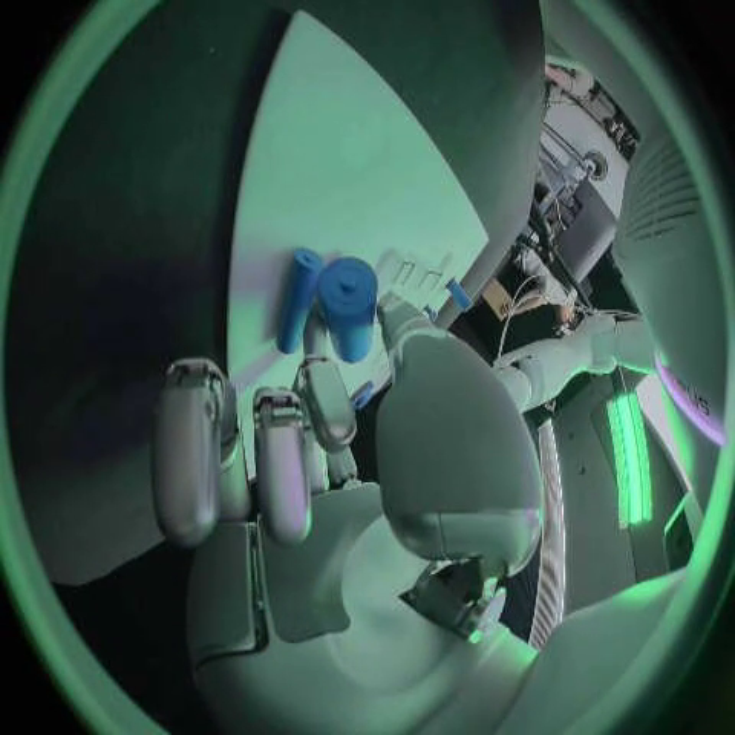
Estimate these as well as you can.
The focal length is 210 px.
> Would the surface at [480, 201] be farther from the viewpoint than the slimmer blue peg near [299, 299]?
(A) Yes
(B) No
A
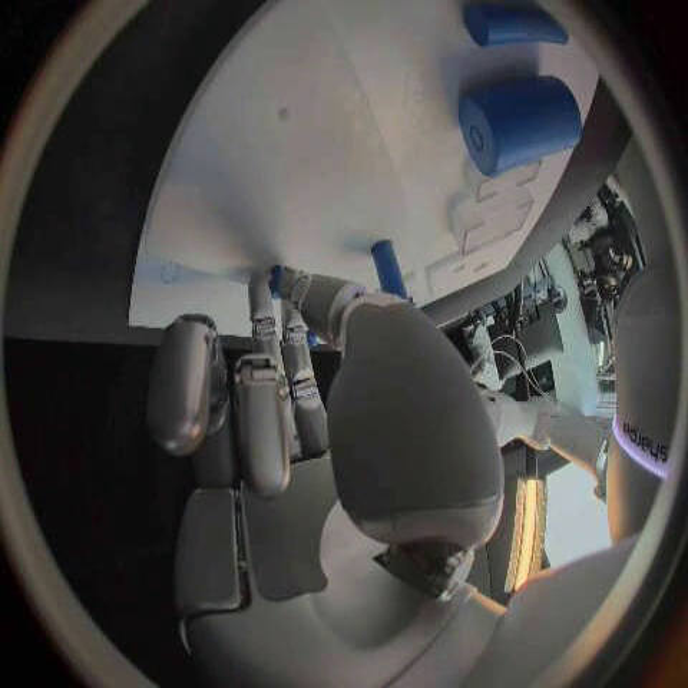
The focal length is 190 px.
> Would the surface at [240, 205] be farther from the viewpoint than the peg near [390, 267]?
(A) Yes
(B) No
B
